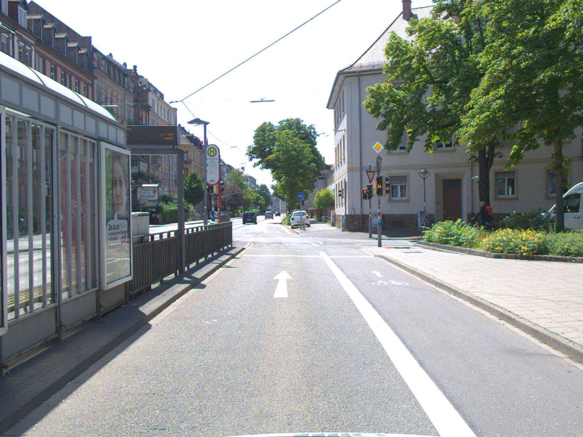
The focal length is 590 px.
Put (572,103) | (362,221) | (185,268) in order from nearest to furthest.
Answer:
(185,268) → (572,103) → (362,221)

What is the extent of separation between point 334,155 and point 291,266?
3555 cm

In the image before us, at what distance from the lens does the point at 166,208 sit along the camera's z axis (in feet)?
247

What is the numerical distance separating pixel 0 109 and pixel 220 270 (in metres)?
11.0

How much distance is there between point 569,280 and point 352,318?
522cm

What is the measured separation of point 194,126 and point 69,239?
1186cm

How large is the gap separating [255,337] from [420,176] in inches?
1271

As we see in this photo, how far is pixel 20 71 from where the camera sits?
6.02 m

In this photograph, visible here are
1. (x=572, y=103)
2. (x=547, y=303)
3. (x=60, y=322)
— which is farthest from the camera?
(x=572, y=103)

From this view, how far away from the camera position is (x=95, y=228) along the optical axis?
7.52m

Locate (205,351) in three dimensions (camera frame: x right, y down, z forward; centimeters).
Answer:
(-97, 143, 671)

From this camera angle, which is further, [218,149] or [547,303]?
[218,149]

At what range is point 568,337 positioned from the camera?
22.5 feet

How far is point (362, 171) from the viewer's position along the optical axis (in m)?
39.5

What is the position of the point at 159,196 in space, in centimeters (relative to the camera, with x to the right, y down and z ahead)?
(-1636, -265, 7335)

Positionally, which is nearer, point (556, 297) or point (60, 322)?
point (60, 322)

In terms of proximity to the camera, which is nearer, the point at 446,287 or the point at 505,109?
the point at 446,287

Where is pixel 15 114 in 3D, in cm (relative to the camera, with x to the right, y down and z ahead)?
(-247, -89, 534)

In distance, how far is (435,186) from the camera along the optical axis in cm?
3772

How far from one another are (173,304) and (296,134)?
71149mm

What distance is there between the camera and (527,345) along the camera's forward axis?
6.83 meters

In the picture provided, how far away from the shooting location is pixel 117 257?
8.22m

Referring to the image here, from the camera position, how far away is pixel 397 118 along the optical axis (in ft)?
105
